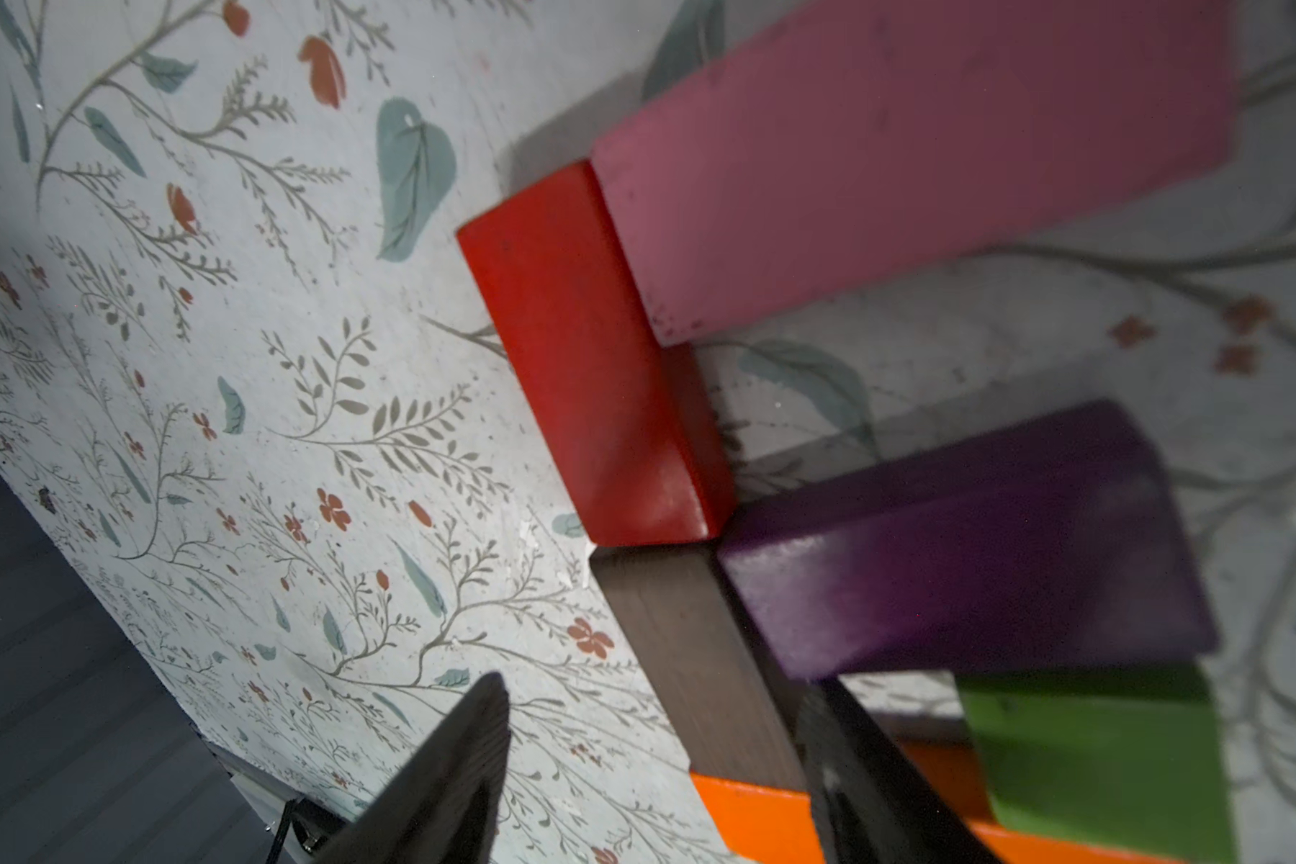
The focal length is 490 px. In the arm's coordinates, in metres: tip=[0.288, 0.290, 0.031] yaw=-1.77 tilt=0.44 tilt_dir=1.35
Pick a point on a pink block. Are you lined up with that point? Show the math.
Pink block: at (897, 133)
Spot straight below the gripper: (685, 662)
Offset right in the picture ≈ 0.025 m
Offset up in the picture ≈ 0.091 m
Picture right, in the arm's axes = (cos(yaw), sin(yaw)) = (cos(-1.77), sin(-1.77)) = (-0.198, -0.980)
Picture up, in the arm's axes = (-sin(yaw), cos(yaw)) = (0.980, -0.198)
Move = offset right · picture right + offset up · picture up = 0.025 · (-0.198, -0.980) + 0.091 · (0.980, -0.198) = (0.084, -0.043) m
Goal = tip + move = (0.288, 0.290) + (0.084, -0.043) = (0.372, 0.247) m
Length of the move = √(0.084² + (-0.043)²) = 0.094 m
Lined up (within 0.02 m)? 0.094 ≥ 0.02, so no
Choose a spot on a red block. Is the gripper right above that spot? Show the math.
Red block: at (614, 391)
Spot straight below the gripper: (685, 662)
Offset right in the picture ≈ -0.012 m
Offset up in the picture ≈ 0.057 m
Picture right, in the arm's axes = (cos(yaw), sin(yaw)) = (cos(-1.77), sin(-1.77)) = (-0.198, -0.980)
Picture up, in the arm's axes = (-sin(yaw), cos(yaw)) = (0.980, -0.198)
Move = offset right · picture right + offset up · picture up = -0.012 · (-0.198, -0.980) + 0.057 · (0.980, -0.198) = (0.058, 0.000) m
Goal = tip + move = (0.288, 0.290) + (0.058, 0.000) = (0.346, 0.290) m
Length of the move = √(0.058² + 0.000²) = 0.058 m
Lined up (within 0.02 m)? 0.058 ≥ 0.02, so no
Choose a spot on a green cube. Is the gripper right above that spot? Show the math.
Green cube: at (1099, 748)
Spot straight below the gripper: (685, 662)
Offset right in the picture ≈ 0.066 m
Offset up in the picture ≈ 0.015 m (measured parallel to the ground, though from here the point appears below the landing spot)
Picture right, in the arm's axes = (cos(yaw), sin(yaw)) = (cos(-1.77), sin(-1.77)) = (-0.198, -0.980)
Picture up, in the arm's axes = (-sin(yaw), cos(yaw)) = (0.980, -0.198)
Move = offset right · picture right + offset up · picture up = 0.066 · (-0.198, -0.980) + 0.015 · (0.980, -0.198) = (0.002, -0.068) m
Goal = tip + move = (0.288, 0.290) + (0.002, -0.068) = (0.290, 0.222) m
Length of the move = √(0.002² + (-0.068)²) = 0.068 m
Lined up (within 0.02 m)? 0.068 ≥ 0.02, so no
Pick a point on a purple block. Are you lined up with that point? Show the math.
Purple block: at (998, 553)
Spot straight below the gripper: (685, 662)
Offset right in the picture ≈ 0.046 m
Offset up in the picture ≈ 0.043 m
Picture right, in the arm's axes = (cos(yaw), sin(yaw)) = (cos(-1.77), sin(-1.77)) = (-0.198, -0.980)
Picture up, in the arm's axes = (-sin(yaw), cos(yaw)) = (0.980, -0.198)
Move = offset right · picture right + offset up · picture up = 0.046 · (-0.198, -0.980) + 0.043 · (0.980, -0.198) = (0.033, -0.054) m
Goal = tip + move = (0.288, 0.290) + (0.033, -0.054) = (0.321, 0.236) m
Length of the move = √(0.033² + (-0.054)²) = 0.063 m
Lined up (within 0.02 m)? 0.063 ≥ 0.02, so no
